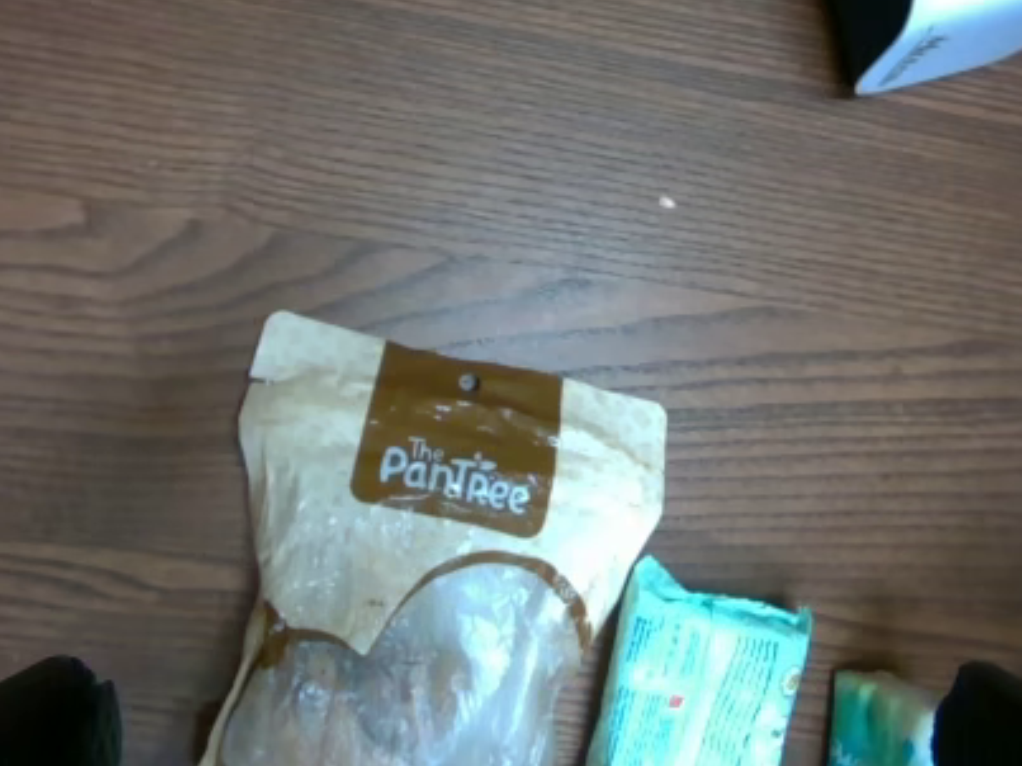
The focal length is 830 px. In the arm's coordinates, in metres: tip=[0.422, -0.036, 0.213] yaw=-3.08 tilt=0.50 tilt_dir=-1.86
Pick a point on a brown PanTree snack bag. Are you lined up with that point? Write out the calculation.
Brown PanTree snack bag: at (460, 478)
Where the gripper would land: (394, 522)
Offset right in the image ≈ 0.023 m
Offset up in the image ≈ 0.015 m
Image right, in the arm's axes = (cos(yaw), sin(yaw)) = (cos(-3.08), sin(-3.08)) = (-0.998, -0.062)
Image up, in the arm's axes = (-sin(yaw), cos(yaw)) = (0.062, -0.998)
Move = offset right · image right + offset up · image up = 0.023 · (-0.998, -0.062) + 0.015 · (0.062, -0.998) = (-0.022, -0.016) m
New position = tip + move = (0.422, -0.036) + (-0.022, -0.016) = (0.400, -0.052) m
Distance to move = √((-0.022)² + (-0.016)²) = 0.027 m
Lined up (within 0.02 m)? 0.027 ≥ 0.02, so no
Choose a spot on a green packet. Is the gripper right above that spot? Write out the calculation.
Green packet: at (708, 660)
Where the gripper would land: (394, 522)
Offset right in the image ≈ 0.116 m
Offset up in the image ≈ -0.053 m
Image right, in the arm's axes = (cos(yaw), sin(yaw)) = (cos(-3.08), sin(-3.08)) = (-0.998, -0.062)
Image up, in the arm's axes = (-sin(yaw), cos(yaw)) = (0.062, -0.998)
Move = offset right · image right + offset up · image up = 0.116 · (-0.998, -0.062) + (-0.053) · (0.062, -0.998) = (-0.119, 0.046) m
New position = tip + move = (0.422, -0.036) + (-0.119, 0.046) = (0.303, 0.010) m
Distance to move = √((-0.119)² + 0.046²) = 0.128 m
Lined up (within 0.02 m)? 0.128 ≥ 0.02, so no
